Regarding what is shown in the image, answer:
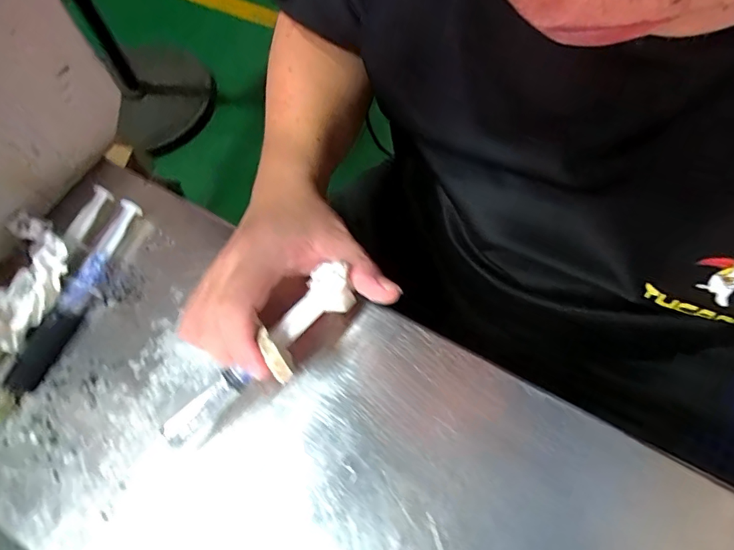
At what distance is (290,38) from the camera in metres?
0.380

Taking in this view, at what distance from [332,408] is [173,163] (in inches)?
48.32

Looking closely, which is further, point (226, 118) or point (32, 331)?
point (226, 118)

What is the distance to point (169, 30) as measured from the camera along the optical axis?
1364 mm

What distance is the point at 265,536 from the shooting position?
11.19 inches

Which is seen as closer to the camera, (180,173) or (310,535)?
(310,535)

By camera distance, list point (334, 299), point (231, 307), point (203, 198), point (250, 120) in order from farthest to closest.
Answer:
point (250, 120), point (203, 198), point (334, 299), point (231, 307)

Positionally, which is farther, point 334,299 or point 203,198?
point 203,198

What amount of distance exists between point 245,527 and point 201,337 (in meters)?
0.120

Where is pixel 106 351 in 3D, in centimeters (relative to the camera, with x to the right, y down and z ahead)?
(-17.9, 5.3, 32.2)

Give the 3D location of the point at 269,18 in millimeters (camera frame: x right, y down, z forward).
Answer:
(-356, -928, 1727)

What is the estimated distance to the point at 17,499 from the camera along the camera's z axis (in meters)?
0.290

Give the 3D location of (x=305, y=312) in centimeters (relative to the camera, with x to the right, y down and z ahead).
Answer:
(-3.5, 2.1, 27.1)

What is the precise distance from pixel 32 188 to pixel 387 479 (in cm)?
32.2

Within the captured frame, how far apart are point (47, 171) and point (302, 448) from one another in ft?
0.904

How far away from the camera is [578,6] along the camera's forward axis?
9.2 centimetres

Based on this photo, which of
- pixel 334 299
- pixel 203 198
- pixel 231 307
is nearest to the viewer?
pixel 231 307

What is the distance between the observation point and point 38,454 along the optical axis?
297 millimetres

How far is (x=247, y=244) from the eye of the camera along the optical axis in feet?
0.908

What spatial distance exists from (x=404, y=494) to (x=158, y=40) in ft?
4.637

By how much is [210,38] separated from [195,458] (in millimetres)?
1504

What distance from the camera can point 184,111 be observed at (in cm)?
143.4

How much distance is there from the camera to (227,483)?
0.296m
